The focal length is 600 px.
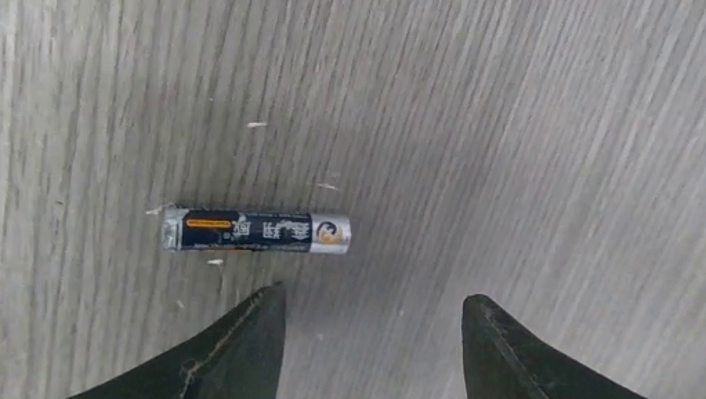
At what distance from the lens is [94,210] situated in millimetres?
131

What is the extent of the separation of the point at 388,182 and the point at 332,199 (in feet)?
0.048

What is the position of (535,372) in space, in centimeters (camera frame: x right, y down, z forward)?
(2.8, 2.6, 8.8)

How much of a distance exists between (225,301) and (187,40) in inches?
2.46

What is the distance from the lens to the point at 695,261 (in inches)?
7.57

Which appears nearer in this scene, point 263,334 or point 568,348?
point 263,334

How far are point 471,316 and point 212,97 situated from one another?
72mm

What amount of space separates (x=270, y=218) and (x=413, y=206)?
0.038m

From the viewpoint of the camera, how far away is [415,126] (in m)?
0.144

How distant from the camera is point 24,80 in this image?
117mm

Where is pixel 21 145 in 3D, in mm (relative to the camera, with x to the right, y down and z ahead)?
(-65, -11, 122)

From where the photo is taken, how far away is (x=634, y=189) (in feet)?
0.564

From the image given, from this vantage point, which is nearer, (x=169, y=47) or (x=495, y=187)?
(x=169, y=47)

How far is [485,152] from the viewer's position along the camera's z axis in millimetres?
153

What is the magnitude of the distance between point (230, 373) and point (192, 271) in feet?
0.170

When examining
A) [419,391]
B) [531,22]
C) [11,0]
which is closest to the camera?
[11,0]

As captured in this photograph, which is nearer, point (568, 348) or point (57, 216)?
point (57, 216)

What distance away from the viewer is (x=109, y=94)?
12.2 centimetres

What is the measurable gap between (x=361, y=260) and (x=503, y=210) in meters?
0.042

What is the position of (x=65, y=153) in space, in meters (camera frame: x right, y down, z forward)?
(-0.058, -0.009, 0.124)

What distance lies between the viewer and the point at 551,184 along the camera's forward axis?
163 mm

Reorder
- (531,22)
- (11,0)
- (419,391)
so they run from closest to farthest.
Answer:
(11,0) → (531,22) → (419,391)

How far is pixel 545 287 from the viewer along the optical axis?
0.177 metres
